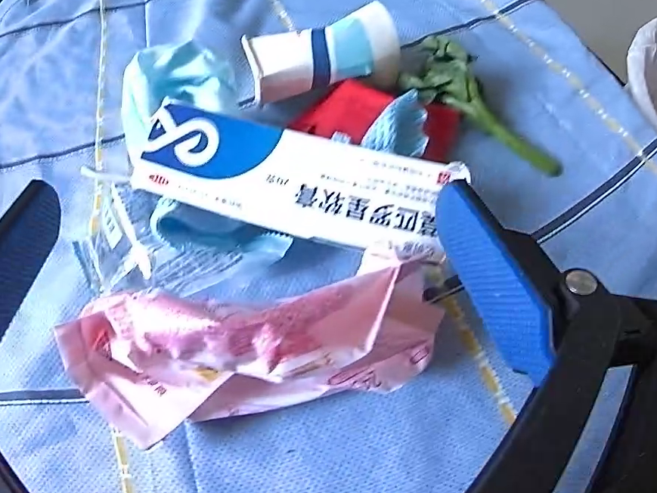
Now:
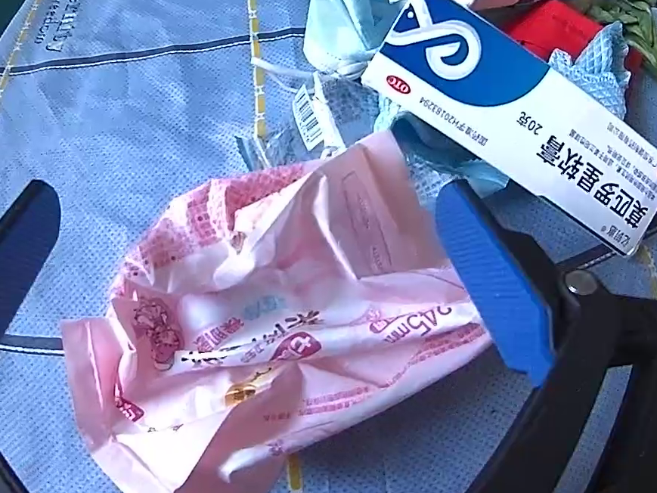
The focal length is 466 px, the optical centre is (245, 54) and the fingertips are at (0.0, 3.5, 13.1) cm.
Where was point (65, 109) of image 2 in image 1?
out of view
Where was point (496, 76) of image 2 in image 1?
[236, 152]
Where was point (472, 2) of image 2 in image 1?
[255, 99]
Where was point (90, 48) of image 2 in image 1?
out of view
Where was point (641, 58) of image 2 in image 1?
[458, 114]
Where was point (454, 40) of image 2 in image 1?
[195, 134]
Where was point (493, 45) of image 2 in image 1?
[232, 131]
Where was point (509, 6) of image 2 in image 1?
[298, 95]
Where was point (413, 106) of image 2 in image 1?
[174, 192]
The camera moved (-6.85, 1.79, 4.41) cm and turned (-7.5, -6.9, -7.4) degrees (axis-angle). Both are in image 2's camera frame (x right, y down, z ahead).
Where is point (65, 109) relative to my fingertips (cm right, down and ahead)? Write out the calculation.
In image 1: out of view, so can't triangulate
Estimated depth: about 23.7 cm
Right of the camera: about -9.7 cm
Down from the camera: about 3.0 cm
Offset = (right, down, depth) - fingertips = (-9.7, 3.0, 23.7) - (0.0, 3.5, 13.1) = (-9.7, -0.5, 10.6) cm
Is that point where the fingertips would close? no
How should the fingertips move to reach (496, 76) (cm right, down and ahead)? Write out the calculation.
In image 1: (236, 152)
Lens distortion: too large to triangulate
Estimated depth: about 13.8 cm
Right of the camera: about 8.3 cm
Down from the camera: about 0.7 cm
Offset = (right, down, depth) - fingertips = (8.3, 0.7, 13.8) - (0.0, 3.5, 13.1) = (8.3, -2.8, 0.7) cm
Is that point where the fingertips would close? no
